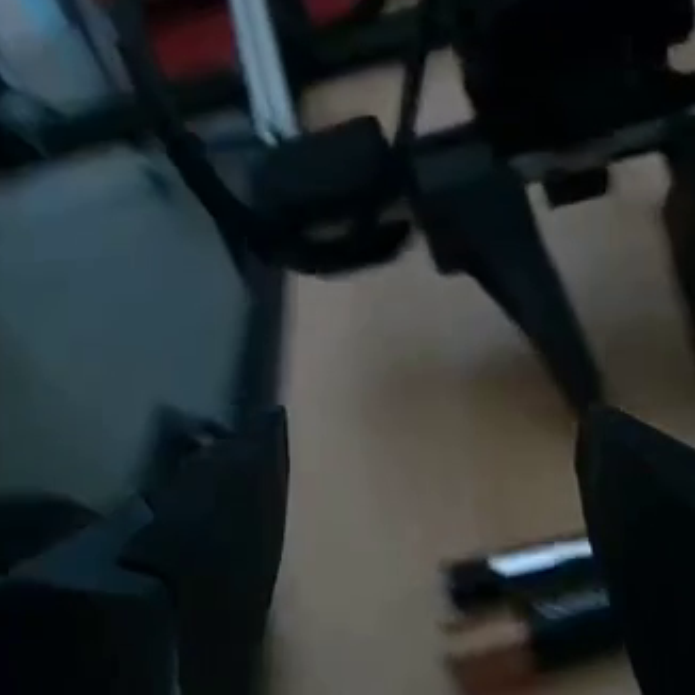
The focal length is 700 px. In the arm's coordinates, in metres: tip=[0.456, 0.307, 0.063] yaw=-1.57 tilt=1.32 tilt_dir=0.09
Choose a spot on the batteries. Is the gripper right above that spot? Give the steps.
Batteries: at (534, 593)
Going straight down, the gripper lands at: (500, 626)
Error right in the picture ≈ 0.008 m
Error up in the picture ≈ 0.007 m
Picture right, in the arm's axes = (cos(yaw), sin(yaw)) = (cos(-1.57), sin(-1.57)) = (0.001, -1.000)
Picture up, in the arm's axes = (-sin(yaw), cos(yaw)) = (1.000, 0.001)
Move = error right × picture right + error up × picture up = 0.008 × (0.001, -1.000) + 0.007 × (1.000, 0.001) = (0.007, -0.008) m
Goal = tip + move = (0.456, 0.307) + (0.007, -0.008) = (0.463, 0.299) m
Distance to move = √(0.007² + (-0.008)²) = 0.011 m
Lined up (within 0.02 m)? 0.011 < 0.02, so yes
